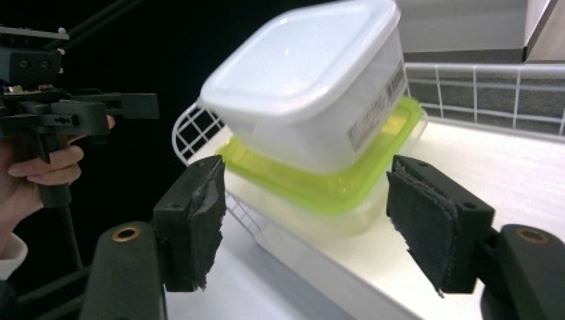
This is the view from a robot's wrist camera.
Point (196, 67) or the green lid at pixel (325, 180), farther from camera? Answer: point (196, 67)
Am I right that point (435, 16) is closer to the camera than point (44, 204), or not? Reply YES or NO. Answer: NO
Point (479, 156) is how far from the camera? Answer: 21.0 cm
From the camera's point of view, which is nearer: point (333, 231) or point (167, 250)? Answer: point (167, 250)
